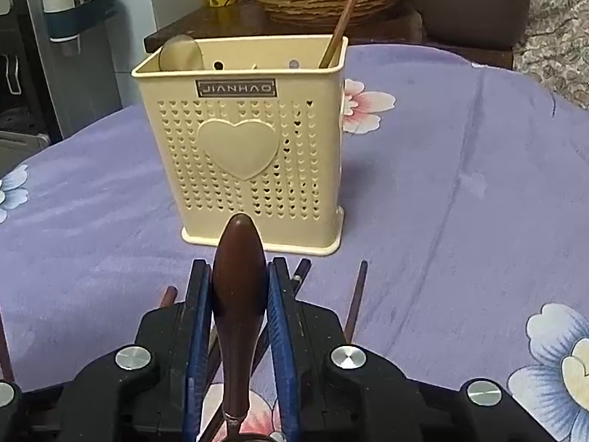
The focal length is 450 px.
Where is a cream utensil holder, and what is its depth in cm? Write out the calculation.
Location: (242, 141)
Opposite edges: (156, 140), (340, 145)
Span in the image = √((340 - 156)² + (145 - 140)²) = 184 px
Real span ≈ 13.1 cm
Depth = focal length × real span / span in the image = 450 × 13.1 / 184 = 32.0 cm
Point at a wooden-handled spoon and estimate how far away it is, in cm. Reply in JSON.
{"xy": [238, 294], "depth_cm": 11.3}
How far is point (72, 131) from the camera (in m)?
1.05
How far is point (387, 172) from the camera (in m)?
0.42
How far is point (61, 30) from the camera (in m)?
0.88
